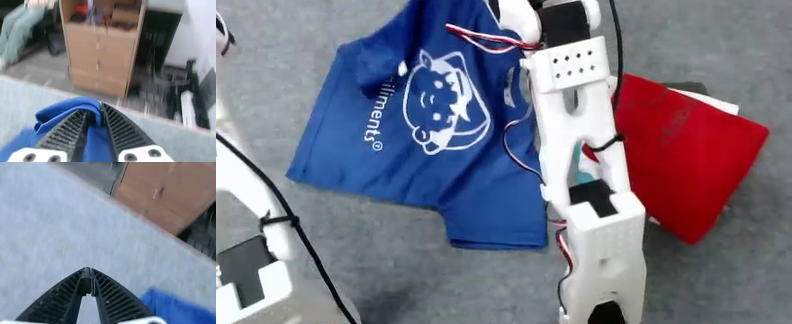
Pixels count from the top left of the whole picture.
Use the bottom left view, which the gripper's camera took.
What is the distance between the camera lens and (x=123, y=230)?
0.356 m

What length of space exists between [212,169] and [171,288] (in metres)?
0.790

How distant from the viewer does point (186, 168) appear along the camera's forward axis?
0.925 metres

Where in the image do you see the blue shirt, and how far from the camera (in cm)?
(184,317), 30.3 cm

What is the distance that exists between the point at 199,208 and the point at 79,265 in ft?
3.142

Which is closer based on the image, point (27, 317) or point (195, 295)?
point (27, 317)

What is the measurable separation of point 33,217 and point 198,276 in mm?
324

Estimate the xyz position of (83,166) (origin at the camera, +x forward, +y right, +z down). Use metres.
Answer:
(1.506, -0.211, -0.652)

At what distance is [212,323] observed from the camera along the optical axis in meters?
0.305

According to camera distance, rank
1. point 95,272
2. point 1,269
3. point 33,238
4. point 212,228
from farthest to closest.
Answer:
point 212,228 > point 33,238 > point 1,269 > point 95,272

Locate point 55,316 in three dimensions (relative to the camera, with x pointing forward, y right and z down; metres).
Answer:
(0.083, -0.024, 0.034)

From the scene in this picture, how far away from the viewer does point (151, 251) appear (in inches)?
13.73

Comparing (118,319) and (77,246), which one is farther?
(77,246)

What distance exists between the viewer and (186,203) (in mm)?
1062

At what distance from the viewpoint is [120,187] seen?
123.2 centimetres

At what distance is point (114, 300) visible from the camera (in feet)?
0.311

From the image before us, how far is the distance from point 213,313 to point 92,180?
133.7cm

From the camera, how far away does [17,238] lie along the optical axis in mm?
296
